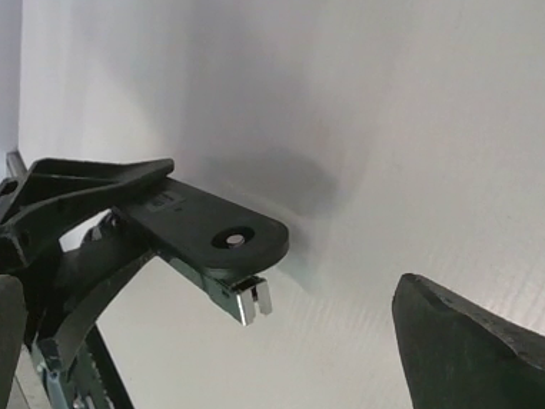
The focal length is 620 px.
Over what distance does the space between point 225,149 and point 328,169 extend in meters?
0.088

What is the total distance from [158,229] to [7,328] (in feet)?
0.517

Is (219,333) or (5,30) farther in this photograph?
(5,30)

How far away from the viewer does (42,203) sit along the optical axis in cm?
28.6

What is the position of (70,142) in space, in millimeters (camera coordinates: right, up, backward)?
(-200, 61, -592)

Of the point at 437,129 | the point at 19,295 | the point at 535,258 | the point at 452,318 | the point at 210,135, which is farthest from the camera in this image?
the point at 210,135

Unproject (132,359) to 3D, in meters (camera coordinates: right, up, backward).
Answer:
(-0.114, -0.125, -0.485)

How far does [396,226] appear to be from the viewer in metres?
0.227

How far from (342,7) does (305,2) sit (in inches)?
1.00

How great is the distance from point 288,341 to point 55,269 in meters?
0.132

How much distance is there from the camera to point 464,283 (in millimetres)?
204

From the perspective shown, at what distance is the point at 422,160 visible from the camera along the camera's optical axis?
0.215 meters

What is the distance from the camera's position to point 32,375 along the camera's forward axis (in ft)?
0.789

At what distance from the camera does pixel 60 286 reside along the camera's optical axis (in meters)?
0.320

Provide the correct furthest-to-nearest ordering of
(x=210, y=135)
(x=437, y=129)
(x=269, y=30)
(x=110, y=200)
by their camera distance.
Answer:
(x=210, y=135), (x=110, y=200), (x=269, y=30), (x=437, y=129)

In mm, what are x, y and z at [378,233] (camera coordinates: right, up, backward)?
(39, -11, -236)

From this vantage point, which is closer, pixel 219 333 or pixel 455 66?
pixel 455 66

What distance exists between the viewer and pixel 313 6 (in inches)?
10.19

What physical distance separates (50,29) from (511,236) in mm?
573

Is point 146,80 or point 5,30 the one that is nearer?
point 146,80

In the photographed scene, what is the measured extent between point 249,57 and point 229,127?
40 millimetres

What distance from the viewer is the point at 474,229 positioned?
0.199 metres

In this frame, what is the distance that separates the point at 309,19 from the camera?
0.262 metres
